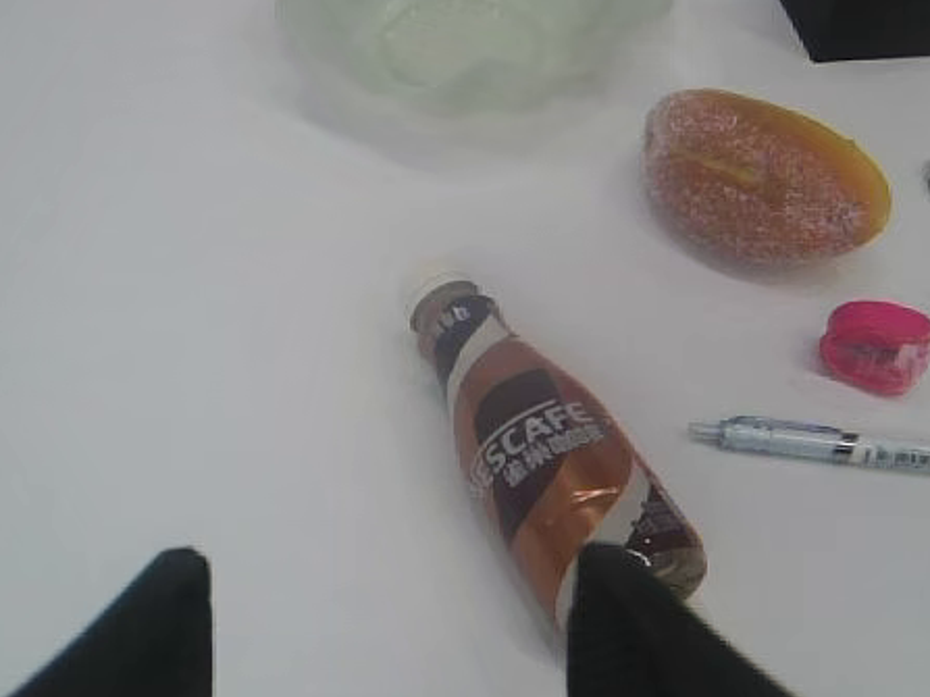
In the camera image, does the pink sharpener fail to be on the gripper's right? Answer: no
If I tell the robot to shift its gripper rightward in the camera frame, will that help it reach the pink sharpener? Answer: yes
